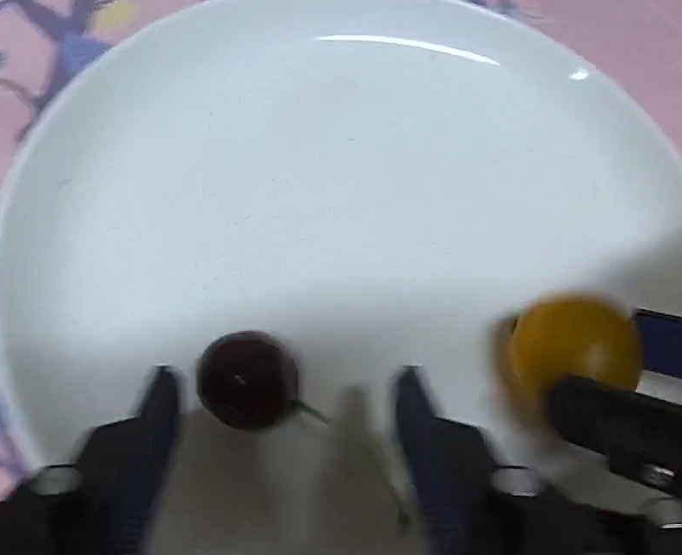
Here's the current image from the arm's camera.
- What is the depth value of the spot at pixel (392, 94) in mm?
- It's roughly 214 mm from the lens.
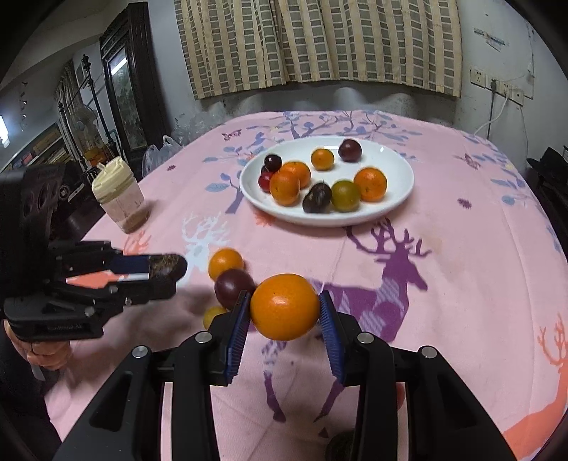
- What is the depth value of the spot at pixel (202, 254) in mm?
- It's roughly 251 mm from the lens.
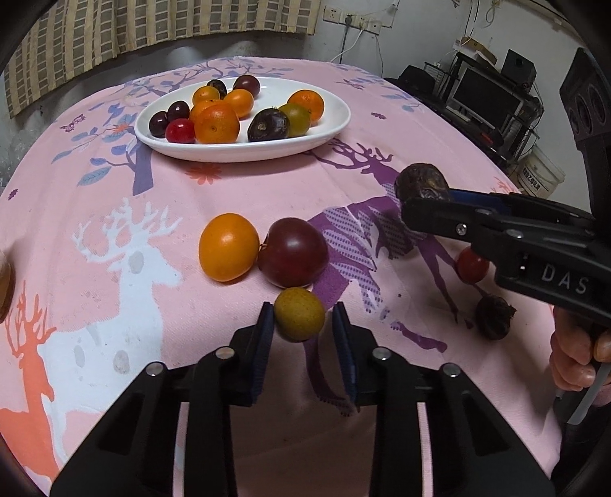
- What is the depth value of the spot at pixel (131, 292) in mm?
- It's roughly 115 mm from the lens.
